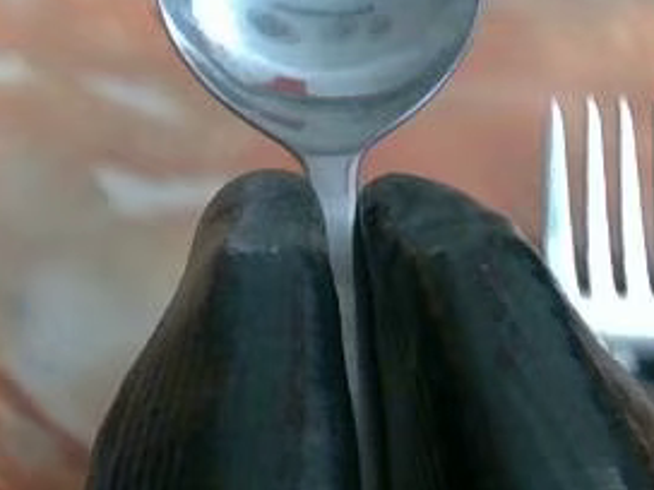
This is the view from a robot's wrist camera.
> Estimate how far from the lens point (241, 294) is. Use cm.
About 6.8 cm.
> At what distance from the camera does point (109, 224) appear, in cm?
I'd estimate 16.2 cm.
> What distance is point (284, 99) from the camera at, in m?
It's 0.122 m away.
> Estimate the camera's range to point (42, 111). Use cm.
18.1 cm, roughly.
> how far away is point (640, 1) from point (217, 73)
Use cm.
It's about 14.2 cm.
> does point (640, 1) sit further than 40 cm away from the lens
no
